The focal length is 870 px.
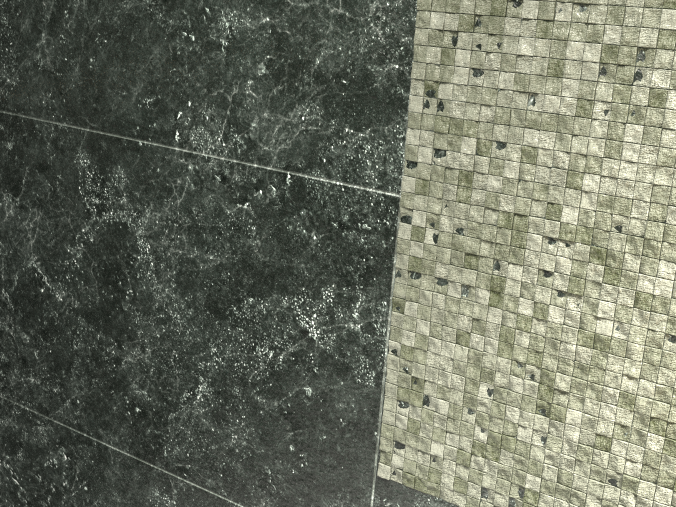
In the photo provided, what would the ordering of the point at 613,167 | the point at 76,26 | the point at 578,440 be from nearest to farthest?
the point at 613,167
the point at 578,440
the point at 76,26

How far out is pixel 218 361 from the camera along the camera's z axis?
1396mm

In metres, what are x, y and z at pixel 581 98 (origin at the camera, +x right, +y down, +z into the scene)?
(0.28, -0.18, 0.97)

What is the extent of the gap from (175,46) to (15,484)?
3.18 feet

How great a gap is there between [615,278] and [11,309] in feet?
3.86

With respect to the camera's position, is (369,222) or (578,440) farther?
(369,222)

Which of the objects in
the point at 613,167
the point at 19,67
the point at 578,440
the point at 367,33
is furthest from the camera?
the point at 19,67

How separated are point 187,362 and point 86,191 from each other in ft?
1.11

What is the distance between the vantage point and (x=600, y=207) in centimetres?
98

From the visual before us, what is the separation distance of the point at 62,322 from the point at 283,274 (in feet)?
1.75

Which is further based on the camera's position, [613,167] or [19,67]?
[19,67]

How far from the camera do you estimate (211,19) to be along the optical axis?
4.25 ft

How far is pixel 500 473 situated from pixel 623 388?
0.70ft

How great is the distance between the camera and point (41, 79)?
1545 millimetres

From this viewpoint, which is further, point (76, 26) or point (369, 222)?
point (76, 26)

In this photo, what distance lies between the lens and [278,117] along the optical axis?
125cm

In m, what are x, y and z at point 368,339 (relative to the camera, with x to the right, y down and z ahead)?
(0.04, 0.12, 1.21)

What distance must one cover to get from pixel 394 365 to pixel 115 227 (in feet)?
1.87

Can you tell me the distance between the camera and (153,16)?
137 centimetres

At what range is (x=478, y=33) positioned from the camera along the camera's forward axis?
104cm

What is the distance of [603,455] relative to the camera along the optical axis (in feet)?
3.34

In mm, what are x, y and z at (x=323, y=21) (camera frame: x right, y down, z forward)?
(-17, -305, 1178)

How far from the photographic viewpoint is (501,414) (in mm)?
1093
